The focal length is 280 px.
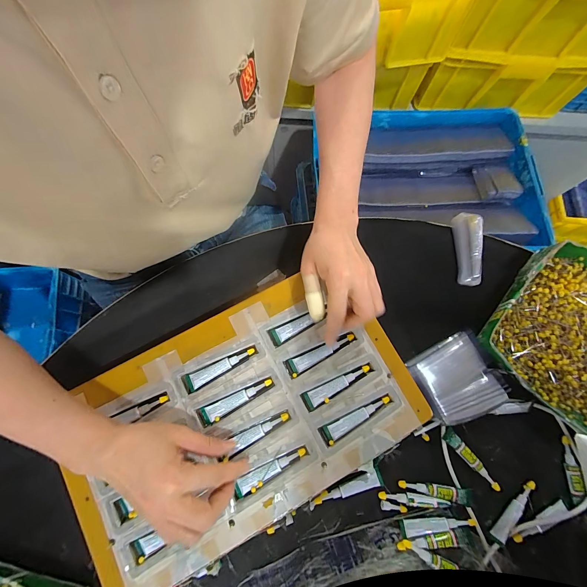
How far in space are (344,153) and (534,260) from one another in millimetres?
308

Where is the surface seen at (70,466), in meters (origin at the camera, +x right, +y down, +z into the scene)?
(-0.197, 0.152, 0.250)

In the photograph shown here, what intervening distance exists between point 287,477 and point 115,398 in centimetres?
21.0

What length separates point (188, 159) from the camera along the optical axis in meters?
0.220

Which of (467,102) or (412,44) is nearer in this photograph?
(412,44)

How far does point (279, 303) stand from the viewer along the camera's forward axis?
35.0cm

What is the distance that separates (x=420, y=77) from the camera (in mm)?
628

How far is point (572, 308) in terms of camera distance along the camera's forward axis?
0.375 meters

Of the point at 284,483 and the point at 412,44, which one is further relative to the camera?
the point at 412,44

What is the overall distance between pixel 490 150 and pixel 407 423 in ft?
2.261

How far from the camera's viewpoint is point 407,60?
0.564 metres

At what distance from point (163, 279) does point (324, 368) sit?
248 mm

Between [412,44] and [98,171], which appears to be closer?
[98,171]

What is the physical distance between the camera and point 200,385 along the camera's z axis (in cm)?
32.8

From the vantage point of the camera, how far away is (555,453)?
37.4cm

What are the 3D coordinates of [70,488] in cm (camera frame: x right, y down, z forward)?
(-23.6, 20.7, 29.9)

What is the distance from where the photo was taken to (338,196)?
31.1 cm

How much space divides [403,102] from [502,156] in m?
0.264

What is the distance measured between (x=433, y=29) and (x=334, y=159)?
440 mm

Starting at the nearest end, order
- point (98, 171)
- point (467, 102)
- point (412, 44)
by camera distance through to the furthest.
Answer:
point (98, 171)
point (412, 44)
point (467, 102)

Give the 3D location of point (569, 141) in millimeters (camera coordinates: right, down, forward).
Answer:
(936, -516, 960)

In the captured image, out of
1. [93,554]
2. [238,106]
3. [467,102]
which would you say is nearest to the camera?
[238,106]

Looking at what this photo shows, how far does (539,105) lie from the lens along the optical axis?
700 mm
